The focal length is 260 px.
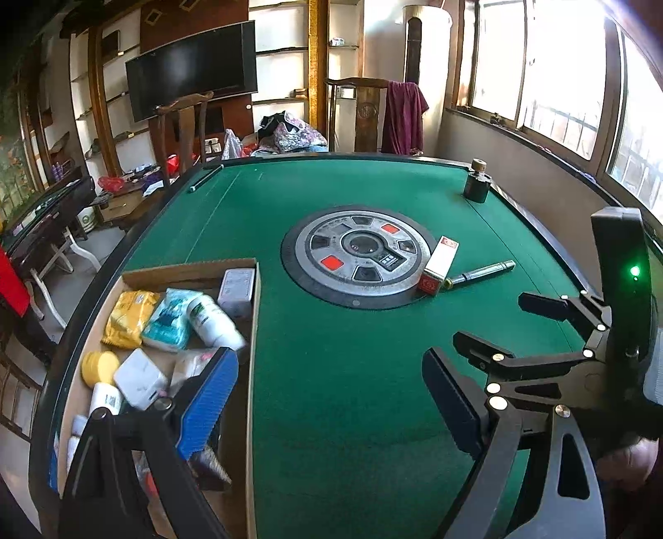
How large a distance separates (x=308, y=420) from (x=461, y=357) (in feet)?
0.531

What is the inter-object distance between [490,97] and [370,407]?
6.786 feet

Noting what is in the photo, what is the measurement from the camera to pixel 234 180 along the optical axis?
54.4cm

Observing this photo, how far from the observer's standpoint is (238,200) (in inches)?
18.21

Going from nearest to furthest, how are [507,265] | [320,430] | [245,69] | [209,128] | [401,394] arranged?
[320,430], [401,394], [507,265], [245,69], [209,128]

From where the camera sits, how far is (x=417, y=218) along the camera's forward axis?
0.417m

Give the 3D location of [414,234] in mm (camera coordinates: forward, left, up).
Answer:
(379, -131, 69)

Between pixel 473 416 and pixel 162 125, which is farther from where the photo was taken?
pixel 162 125

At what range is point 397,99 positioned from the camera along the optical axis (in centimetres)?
98.6

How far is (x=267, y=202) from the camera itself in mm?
452

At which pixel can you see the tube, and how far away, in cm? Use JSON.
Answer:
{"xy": [480, 273], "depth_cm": 30.1}

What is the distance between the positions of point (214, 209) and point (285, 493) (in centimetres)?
46.3

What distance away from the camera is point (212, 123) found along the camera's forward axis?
1.787m

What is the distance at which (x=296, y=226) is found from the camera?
389mm

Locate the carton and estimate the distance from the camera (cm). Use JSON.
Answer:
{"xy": [439, 265], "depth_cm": 28.7}

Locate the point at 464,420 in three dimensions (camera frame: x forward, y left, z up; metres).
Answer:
(0.068, -0.045, -0.048)

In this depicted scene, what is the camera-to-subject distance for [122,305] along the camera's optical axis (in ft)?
0.740

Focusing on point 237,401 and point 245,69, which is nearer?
point 237,401

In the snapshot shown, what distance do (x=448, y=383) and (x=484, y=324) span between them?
8.67 inches

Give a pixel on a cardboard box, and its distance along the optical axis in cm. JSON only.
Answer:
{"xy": [252, 331], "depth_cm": 20.7}
